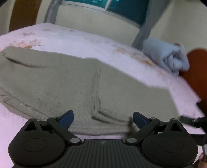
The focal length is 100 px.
[INFO] camera distance difference the rolled pale blue cloth at 168,56 vs the pale pink sheet at 80,42: 308 mm.
[INFO] camera distance difference the surface at 88,34 vs the surface at 113,162: 798 mm.
[INFO] camera distance difference the surface at 150,31 vs the surface at 54,67: 1262 mm.
[INFO] camera distance difference the surface at 128,39 vs the surface at 161,78: 1074 mm.
[INFO] depth reading for the surface at 124,66: 419 mm.
